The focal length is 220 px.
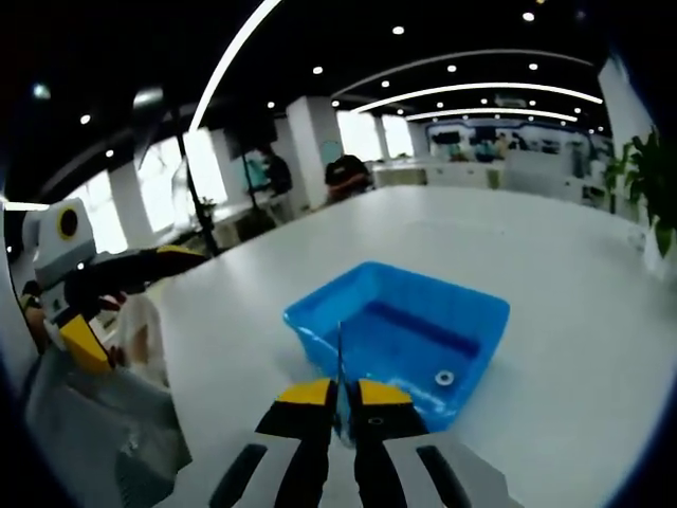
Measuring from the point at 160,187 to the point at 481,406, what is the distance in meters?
4.237

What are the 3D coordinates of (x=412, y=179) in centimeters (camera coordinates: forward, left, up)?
(273.6, -94.0, 122.8)

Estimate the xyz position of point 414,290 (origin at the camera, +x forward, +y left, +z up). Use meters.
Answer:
(0.220, -0.073, -0.020)

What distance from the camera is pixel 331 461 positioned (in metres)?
0.115

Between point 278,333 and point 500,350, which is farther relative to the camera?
point 278,333

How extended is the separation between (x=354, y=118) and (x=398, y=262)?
505.1 cm

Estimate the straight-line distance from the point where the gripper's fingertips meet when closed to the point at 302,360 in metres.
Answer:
0.105

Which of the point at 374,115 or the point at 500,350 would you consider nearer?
the point at 500,350

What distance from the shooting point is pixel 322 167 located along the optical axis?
342.7 cm

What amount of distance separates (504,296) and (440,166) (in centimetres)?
252.8

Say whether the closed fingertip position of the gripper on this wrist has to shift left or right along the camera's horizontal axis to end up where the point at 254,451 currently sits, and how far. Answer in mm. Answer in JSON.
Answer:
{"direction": "left", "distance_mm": 29}

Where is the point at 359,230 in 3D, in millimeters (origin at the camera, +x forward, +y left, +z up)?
(552, -42, 101)

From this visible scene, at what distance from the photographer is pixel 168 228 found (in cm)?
285.9

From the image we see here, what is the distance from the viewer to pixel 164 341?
10.87 inches

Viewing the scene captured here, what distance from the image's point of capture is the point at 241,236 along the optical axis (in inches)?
95.07

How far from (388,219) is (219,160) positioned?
388.7 cm

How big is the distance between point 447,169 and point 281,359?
263.6cm

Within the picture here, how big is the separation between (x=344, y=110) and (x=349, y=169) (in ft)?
9.698

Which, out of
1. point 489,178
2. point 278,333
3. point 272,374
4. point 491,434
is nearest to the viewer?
point 491,434

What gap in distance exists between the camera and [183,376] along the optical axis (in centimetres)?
20.5

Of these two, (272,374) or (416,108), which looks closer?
(272,374)

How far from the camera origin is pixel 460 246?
0.368m

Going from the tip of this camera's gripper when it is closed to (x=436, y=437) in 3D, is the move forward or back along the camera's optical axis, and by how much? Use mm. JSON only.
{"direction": "back", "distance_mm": 75}

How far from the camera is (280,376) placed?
0.199 metres

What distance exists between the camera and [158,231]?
2743 millimetres

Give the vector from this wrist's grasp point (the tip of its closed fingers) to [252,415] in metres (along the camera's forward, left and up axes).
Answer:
(0.033, 0.084, -0.068)

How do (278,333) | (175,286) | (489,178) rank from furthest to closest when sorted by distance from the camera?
(489,178) → (175,286) → (278,333)
